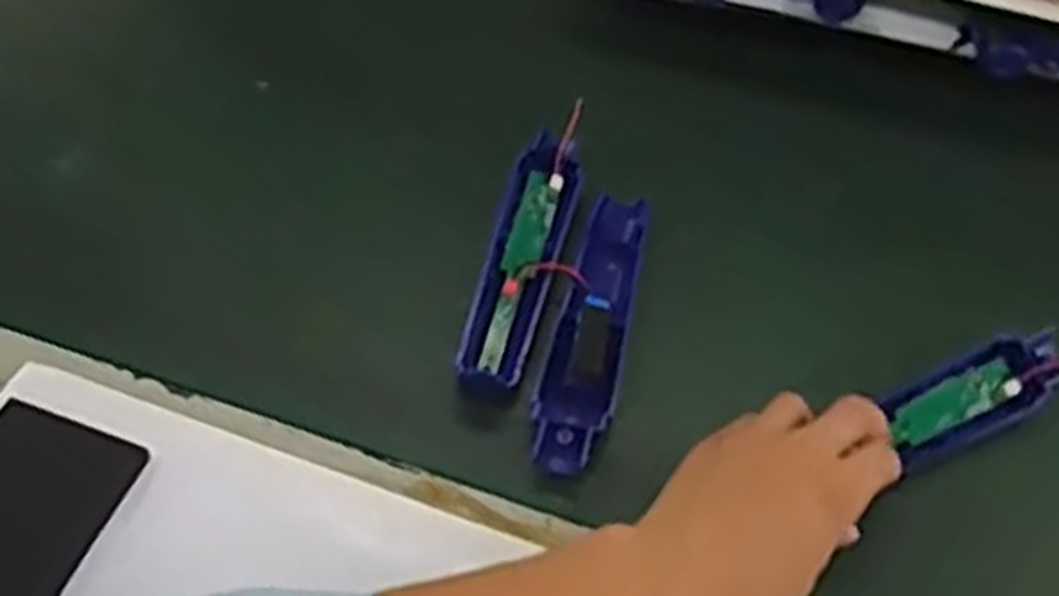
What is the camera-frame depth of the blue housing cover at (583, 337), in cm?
61.7
